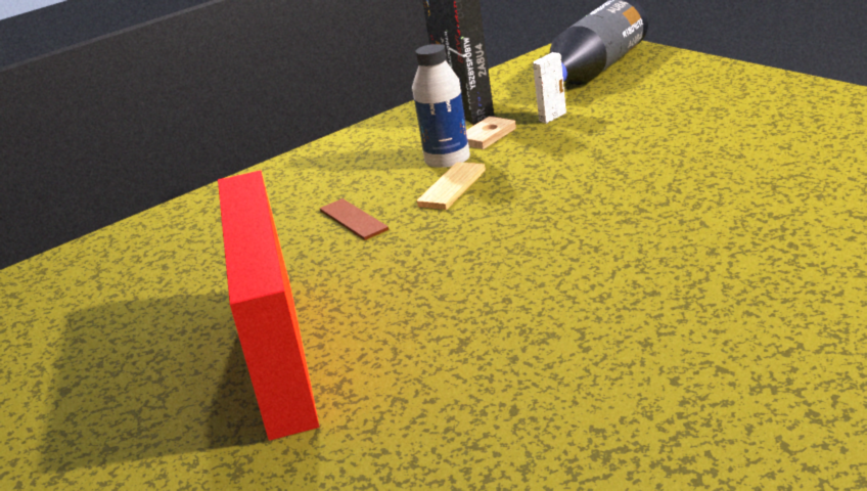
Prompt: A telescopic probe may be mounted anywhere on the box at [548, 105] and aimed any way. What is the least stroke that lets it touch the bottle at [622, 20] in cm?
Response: 2.3 cm

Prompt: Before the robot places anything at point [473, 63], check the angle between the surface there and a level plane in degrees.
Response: 90°

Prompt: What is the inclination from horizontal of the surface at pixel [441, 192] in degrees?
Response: 0°

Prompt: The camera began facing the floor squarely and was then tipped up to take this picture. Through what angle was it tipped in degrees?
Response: 62°

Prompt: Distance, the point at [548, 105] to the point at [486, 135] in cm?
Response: 8.3 cm

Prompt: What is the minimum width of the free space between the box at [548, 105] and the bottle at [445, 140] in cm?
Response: 9.9 cm

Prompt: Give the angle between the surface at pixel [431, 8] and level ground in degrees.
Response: 90°

